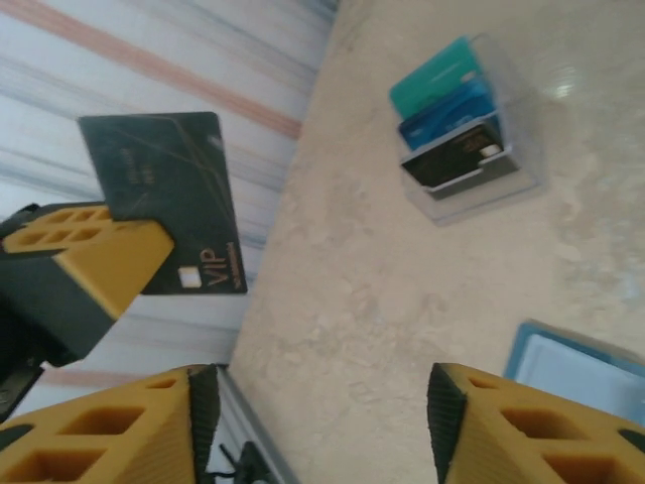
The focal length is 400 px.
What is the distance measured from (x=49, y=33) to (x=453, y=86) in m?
0.565

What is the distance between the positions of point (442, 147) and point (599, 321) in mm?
166

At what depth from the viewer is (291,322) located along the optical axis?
1.847 ft

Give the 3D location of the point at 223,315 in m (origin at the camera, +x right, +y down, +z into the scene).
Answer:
(-0.184, 0.143, 0.754)

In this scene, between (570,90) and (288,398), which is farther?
(288,398)

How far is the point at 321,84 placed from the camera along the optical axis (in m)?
0.675

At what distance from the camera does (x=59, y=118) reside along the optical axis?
579 millimetres

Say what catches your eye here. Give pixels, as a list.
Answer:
- clear box (524, 177)

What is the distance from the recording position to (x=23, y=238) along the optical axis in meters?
0.167

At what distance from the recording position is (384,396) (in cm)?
38.1

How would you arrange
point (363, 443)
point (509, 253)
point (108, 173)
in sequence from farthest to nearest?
point (363, 443)
point (509, 253)
point (108, 173)

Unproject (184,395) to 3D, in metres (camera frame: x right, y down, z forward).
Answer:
(-0.027, 0.031, 0.078)

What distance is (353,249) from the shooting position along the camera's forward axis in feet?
1.582

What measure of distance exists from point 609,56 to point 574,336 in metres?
0.200

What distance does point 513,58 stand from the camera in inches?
13.84

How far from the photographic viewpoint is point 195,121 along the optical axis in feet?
0.478

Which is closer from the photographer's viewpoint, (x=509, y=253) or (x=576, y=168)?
(x=576, y=168)

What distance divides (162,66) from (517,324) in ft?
2.046
